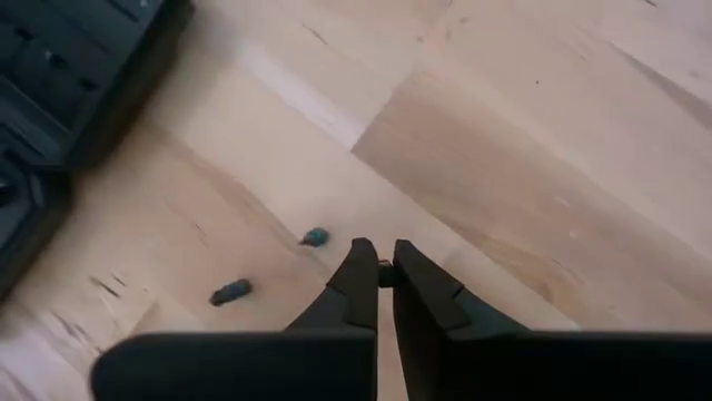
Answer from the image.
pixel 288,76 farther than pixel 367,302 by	75 mm
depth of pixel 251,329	137 mm
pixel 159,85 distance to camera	150 mm
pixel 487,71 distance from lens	132 mm
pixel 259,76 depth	144 mm
